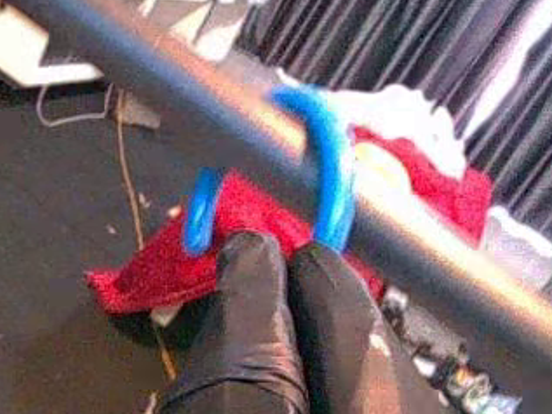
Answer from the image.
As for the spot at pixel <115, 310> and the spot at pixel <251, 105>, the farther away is the spot at pixel <115, 310>.
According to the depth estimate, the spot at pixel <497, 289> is 145 mm from the camera.
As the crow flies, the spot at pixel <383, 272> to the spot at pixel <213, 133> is 46 mm.
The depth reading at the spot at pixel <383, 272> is 150 mm.
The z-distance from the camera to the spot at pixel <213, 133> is 148 mm.
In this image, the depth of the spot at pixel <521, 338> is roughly 145 mm.
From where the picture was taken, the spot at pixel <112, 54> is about 154 mm away.
